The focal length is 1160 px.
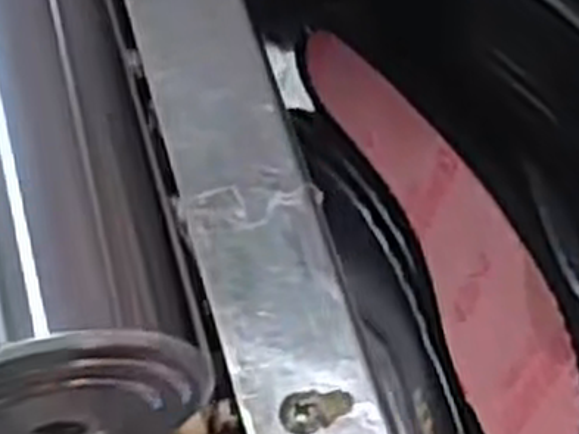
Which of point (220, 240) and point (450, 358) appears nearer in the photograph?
point (220, 240)

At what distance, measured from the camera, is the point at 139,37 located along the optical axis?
0.978ft

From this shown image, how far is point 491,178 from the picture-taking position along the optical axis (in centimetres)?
41.8

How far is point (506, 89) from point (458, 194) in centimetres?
4.9

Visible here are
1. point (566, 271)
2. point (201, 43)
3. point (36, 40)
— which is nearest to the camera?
point (36, 40)

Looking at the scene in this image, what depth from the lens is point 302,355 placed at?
10.09 inches

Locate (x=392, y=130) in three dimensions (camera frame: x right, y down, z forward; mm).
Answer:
(41, -35, 463)

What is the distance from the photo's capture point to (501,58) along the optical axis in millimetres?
407

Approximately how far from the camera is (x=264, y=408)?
0.817 feet

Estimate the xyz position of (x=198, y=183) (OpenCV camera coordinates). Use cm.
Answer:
(-2.2, -0.8, 27.7)

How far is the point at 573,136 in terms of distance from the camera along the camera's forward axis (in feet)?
1.271

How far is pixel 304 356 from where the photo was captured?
25.6 centimetres

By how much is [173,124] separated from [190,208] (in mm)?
25

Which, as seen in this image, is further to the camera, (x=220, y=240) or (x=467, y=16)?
(x=467, y=16)

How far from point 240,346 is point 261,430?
20mm

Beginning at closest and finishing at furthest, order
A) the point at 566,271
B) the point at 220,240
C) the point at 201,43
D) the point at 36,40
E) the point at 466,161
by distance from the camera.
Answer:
the point at 36,40, the point at 220,240, the point at 201,43, the point at 566,271, the point at 466,161

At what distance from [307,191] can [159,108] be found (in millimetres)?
42

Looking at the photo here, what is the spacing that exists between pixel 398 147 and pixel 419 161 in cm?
1.3

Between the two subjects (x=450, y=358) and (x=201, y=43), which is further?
(x=450, y=358)

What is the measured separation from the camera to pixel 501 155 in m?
0.412

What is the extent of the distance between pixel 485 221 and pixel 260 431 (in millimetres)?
199

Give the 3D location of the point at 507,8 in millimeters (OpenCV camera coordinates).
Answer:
(75, -72, 401)

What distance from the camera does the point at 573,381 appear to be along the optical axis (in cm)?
39.4
